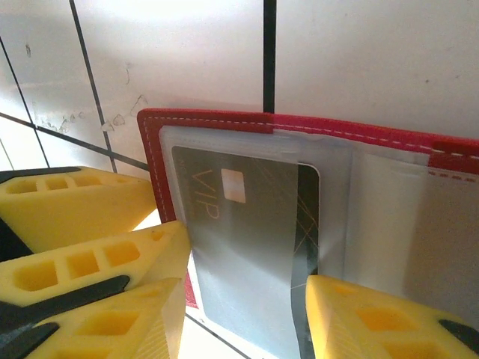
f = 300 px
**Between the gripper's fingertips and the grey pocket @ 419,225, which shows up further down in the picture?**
The gripper's fingertips.

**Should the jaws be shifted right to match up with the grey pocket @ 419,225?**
Yep.

